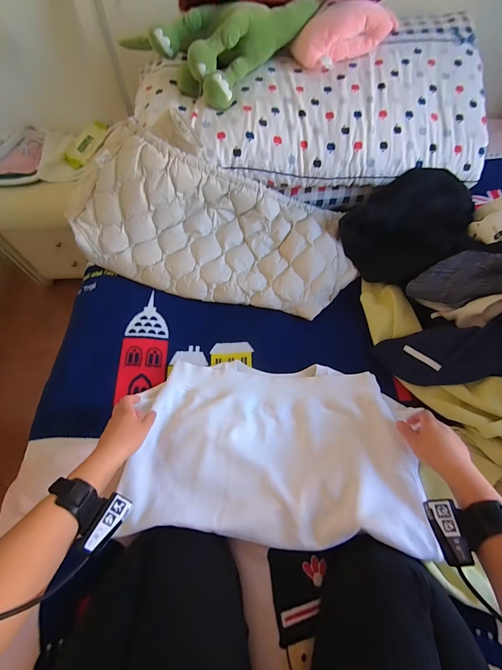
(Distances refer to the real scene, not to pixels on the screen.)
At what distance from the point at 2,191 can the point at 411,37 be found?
1385 millimetres

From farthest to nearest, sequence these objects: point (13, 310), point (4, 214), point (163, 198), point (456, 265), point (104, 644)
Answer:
point (13, 310)
point (4, 214)
point (163, 198)
point (456, 265)
point (104, 644)

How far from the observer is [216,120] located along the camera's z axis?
2.232 ft

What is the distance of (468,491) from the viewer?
394 millimetres

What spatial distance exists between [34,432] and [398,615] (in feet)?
2.232

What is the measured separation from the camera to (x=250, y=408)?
59.6 cm

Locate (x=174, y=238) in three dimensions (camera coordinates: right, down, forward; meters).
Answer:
(-0.188, -0.238, 0.747)

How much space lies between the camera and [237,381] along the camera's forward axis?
0.630m

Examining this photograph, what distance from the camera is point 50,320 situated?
141.4cm

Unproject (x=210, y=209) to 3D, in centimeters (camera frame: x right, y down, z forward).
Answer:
(-10.1, -31.1, 75.1)

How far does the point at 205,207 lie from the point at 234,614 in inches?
31.76

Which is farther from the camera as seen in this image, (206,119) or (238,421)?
(206,119)

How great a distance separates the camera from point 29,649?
1.460 ft

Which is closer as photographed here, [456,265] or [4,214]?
[456,265]

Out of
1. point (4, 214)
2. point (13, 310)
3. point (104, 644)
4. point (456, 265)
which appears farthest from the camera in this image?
point (13, 310)

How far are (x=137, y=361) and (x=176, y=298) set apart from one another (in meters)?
0.179

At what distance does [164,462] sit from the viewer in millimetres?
538

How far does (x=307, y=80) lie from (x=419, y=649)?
1038 millimetres

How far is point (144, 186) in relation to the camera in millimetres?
666

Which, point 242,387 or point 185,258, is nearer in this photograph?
point 242,387

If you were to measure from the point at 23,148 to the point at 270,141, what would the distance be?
100.1cm

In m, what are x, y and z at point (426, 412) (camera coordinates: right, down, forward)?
(0.297, 0.131, 0.513)

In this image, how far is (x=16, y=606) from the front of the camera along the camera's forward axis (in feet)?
0.991
